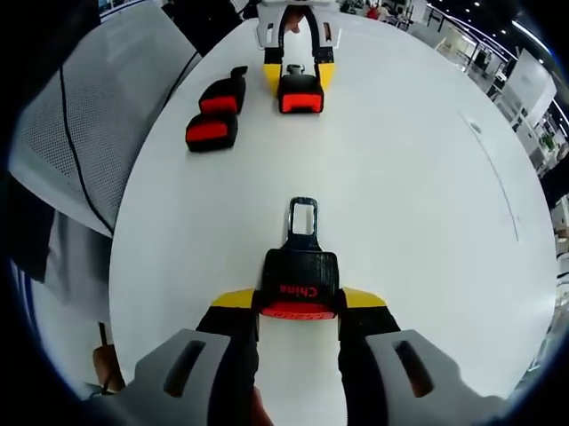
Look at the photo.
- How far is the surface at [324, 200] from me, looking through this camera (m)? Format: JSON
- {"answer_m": 0.161}
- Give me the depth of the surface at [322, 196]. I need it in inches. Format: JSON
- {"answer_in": 6.4}
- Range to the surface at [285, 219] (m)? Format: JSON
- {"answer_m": 0.153}
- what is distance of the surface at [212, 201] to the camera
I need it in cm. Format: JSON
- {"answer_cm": 15.9}
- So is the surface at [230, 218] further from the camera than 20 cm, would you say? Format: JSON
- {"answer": false}
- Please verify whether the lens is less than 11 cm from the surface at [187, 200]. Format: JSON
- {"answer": false}
